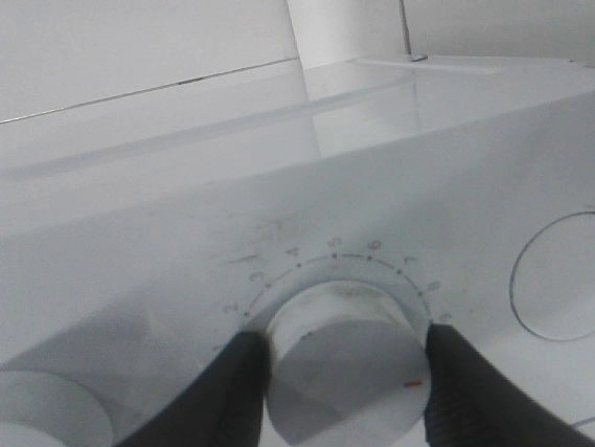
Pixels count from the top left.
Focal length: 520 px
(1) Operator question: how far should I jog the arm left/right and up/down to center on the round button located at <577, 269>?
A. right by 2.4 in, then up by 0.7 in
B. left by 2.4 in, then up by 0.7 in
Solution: A.
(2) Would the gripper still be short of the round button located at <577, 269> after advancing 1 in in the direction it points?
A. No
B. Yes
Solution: A.
